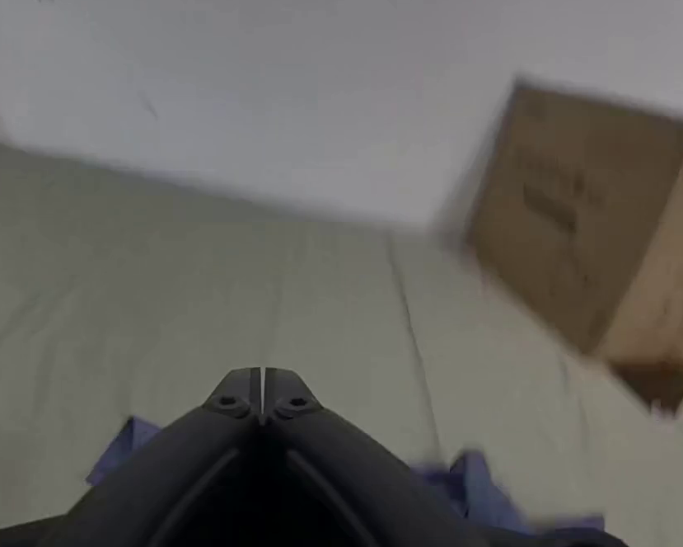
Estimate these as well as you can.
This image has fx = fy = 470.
Operator: How much distance separates the camera from pixel (371, 234)? Report lengths in meters. A rough figure will do. Answer in JSON.
Robot: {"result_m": 1.22}
Operator: Need depth of pixel (490, 238) from the camera. Report lengths in meters. A rough figure will do. Answer in JSON.
Robot: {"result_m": 1.22}
Operator: Which of pixel (468, 107) and pixel (44, 232) is the camera farther from? Answer in JSON.
Robot: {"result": "pixel (468, 107)"}
Operator: Need the farther of pixel (213, 341) and pixel (404, 546) from the camera. Answer in JSON.
Robot: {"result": "pixel (213, 341)"}
Operator: Camera distance of pixel (567, 219)? Report lengths in meters. A rough figure will do. Answer in JSON.
Robot: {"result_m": 0.95}
Operator: If you stretched a string from pixel (371, 234) straight to pixel (490, 238), how long would it be? Report lengths in meters. A rough figure will do. Answer in JSON.
Robot: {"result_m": 0.32}
Operator: I want to know how far pixel (567, 219) is from pixel (44, 232). Report lengths in meters. A rough figure will do. Answer in JSON.
Robot: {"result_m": 1.02}
Operator: need distance pixel (213, 341) to pixel (404, 546)
Report lengths in meters. A rough figure will do. Answer in JSON.
Robot: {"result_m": 0.56}
